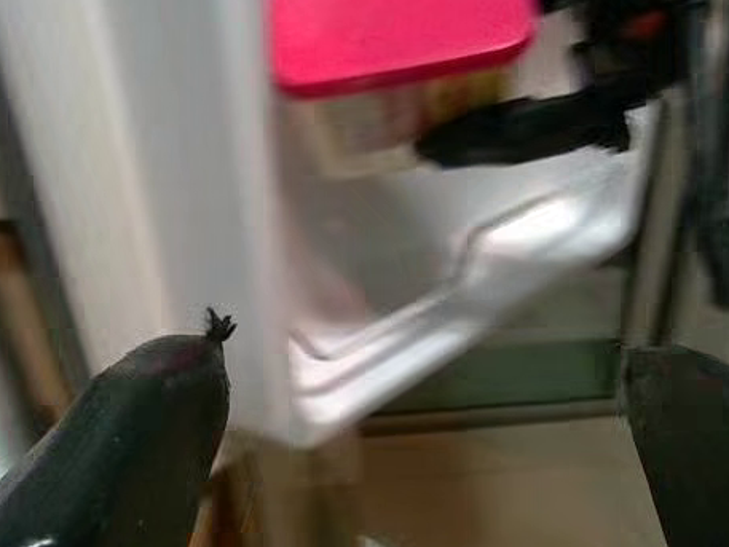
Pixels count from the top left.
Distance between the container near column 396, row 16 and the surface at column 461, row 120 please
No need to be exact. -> Approx. 5 centimetres
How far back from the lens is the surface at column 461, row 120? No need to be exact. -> Approx. 26 centimetres
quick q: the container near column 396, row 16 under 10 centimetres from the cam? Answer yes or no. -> No
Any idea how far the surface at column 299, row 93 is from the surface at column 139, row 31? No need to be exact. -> Approx. 6 centimetres
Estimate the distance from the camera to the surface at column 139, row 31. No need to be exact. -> Approx. 22 centimetres
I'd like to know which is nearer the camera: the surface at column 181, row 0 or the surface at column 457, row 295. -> The surface at column 181, row 0
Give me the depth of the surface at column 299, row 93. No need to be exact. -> Approx. 24 centimetres
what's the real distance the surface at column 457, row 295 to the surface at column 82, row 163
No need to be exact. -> Approx. 19 centimetres
